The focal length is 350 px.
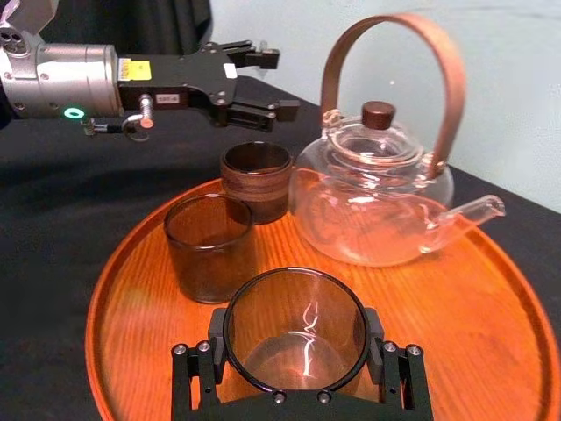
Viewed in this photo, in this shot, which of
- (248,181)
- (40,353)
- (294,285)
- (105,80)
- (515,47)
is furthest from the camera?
(515,47)

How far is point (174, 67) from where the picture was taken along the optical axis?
0.295 meters

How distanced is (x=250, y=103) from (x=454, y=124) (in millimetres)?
159

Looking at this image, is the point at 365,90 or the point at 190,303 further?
the point at 365,90

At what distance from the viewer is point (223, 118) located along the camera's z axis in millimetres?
292

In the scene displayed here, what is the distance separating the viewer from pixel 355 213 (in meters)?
0.275

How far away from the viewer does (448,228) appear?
26.3cm

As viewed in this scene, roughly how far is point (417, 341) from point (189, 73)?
280mm

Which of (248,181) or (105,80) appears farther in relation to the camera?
(248,181)

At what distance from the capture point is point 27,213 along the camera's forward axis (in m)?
0.358

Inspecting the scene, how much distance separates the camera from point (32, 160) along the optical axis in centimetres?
45.2

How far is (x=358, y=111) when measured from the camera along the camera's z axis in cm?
57.9

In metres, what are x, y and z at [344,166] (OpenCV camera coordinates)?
(0.051, -0.040, 0.281)

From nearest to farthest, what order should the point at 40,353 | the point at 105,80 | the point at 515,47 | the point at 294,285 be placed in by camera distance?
1. the point at 294,285
2. the point at 40,353
3. the point at 105,80
4. the point at 515,47

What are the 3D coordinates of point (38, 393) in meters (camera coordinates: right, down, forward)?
(-0.150, 0.109, 0.211)

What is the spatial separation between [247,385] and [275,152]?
253 millimetres

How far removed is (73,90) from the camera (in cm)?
25.8

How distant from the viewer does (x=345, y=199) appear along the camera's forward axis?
10.90 inches

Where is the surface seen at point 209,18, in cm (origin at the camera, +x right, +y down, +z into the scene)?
(-18.3, -49.7, 86.4)

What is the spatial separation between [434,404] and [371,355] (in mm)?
88

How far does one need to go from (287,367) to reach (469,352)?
13.5 cm

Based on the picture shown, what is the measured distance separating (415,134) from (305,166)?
27.6 centimetres

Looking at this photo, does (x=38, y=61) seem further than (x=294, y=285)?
Yes
